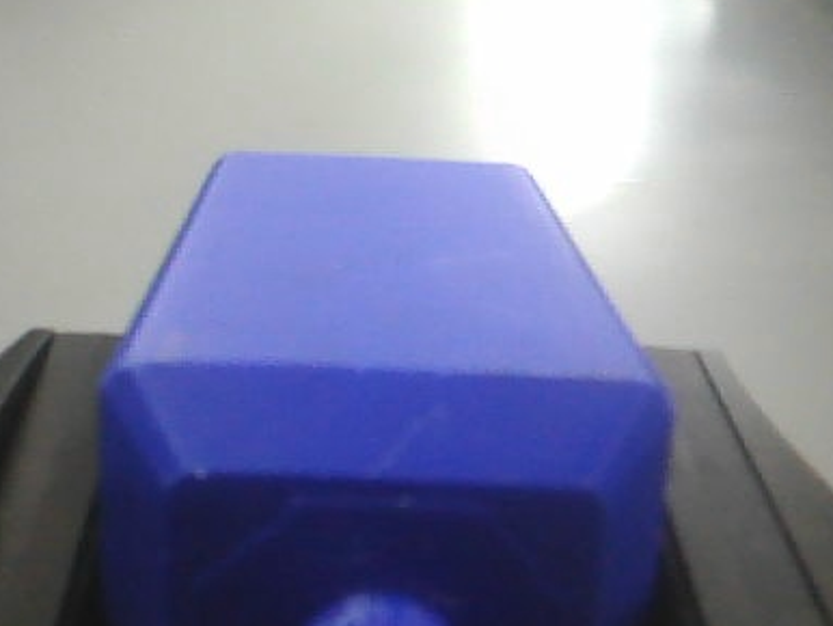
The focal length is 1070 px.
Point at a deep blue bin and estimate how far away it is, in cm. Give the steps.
Pixel: (387, 419)
Edge pixels: (102, 450), (665, 454)
Apparent span = √((665 − 102)² + (454 − 450)²) = 563 px
Physical span ≈ 4.2 cm
Depth = focal length × physical span ÷ apparent span = 1070 × 4.2 ÷ 563 = 8.0 cm
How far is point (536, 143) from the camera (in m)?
2.08
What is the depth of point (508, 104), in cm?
221.2
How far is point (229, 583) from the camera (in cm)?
7.5
